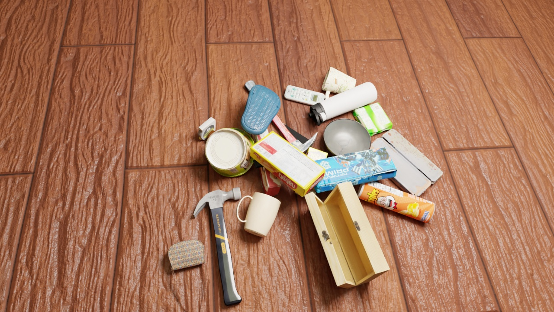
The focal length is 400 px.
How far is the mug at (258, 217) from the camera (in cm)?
108.5
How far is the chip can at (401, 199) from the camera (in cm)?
115.4
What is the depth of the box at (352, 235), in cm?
105.4
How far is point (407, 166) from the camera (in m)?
1.206
